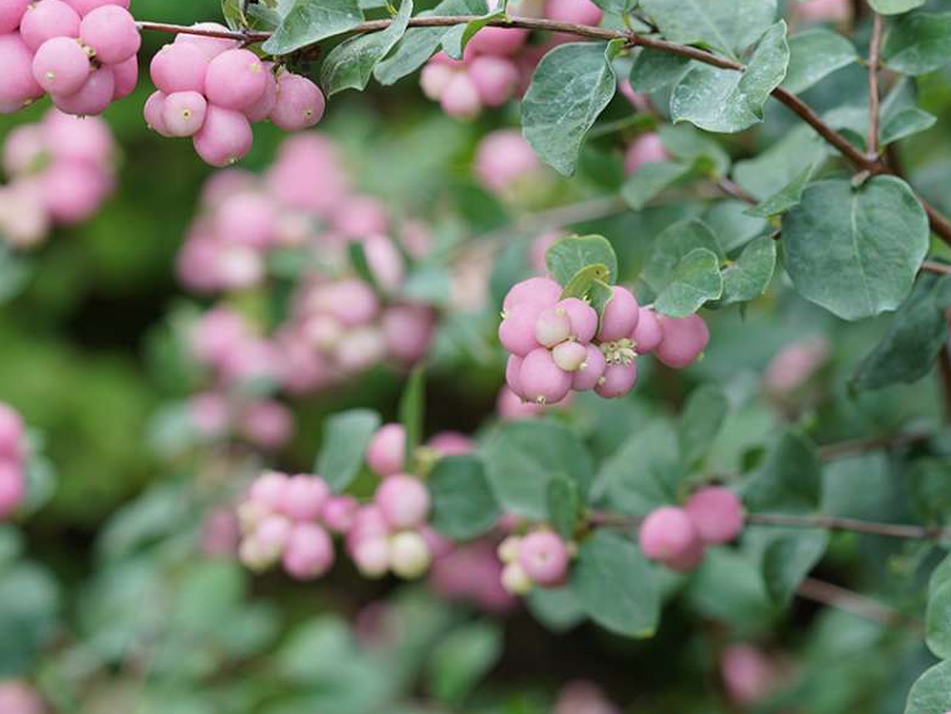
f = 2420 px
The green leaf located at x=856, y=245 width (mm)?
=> About 22 mm, judging by the image.
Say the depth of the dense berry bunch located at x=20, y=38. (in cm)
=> It's roughly 33.5 cm from the lens.
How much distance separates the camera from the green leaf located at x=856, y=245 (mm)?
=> Roughly 354 mm.
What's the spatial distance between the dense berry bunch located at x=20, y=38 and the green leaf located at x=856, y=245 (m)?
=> Roughly 0.124 m in a straight line.
